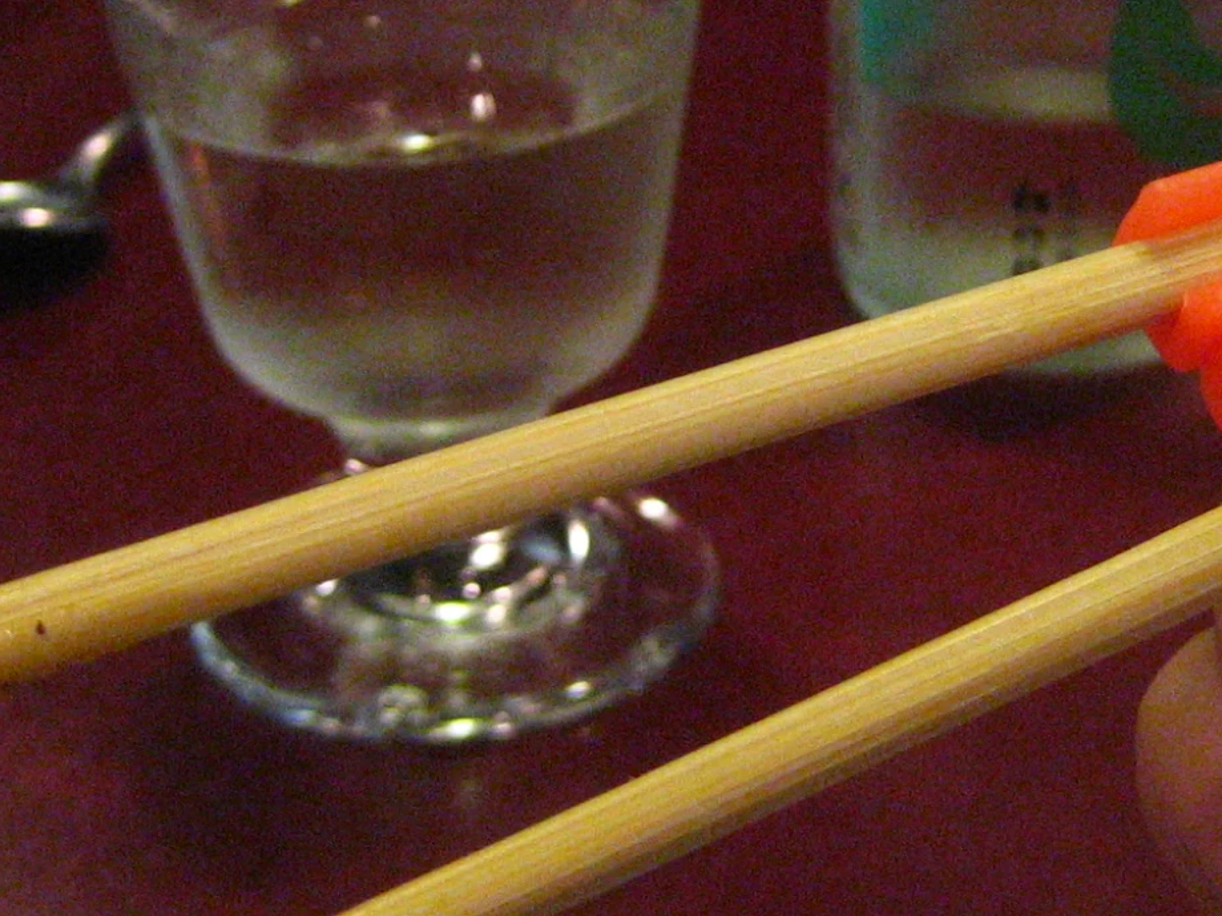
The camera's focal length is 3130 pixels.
* **the glass base depth from viewpoint:** 0.362 m
* **the surface at (313, 682) depth estimate:** 0.355 m
* **the surface at (222, 789) depth from viewpoint:** 0.340 m
* **greater camera distance (the surface at (53, 396), the surface at (152, 823)):** The surface at (53, 396)
* **Distance (the surface at (313, 682), the glass base located at (475, 632)):** 0.020 m
* **line length the surface at (222, 789) to the surface at (53, 396):** 0.091 m
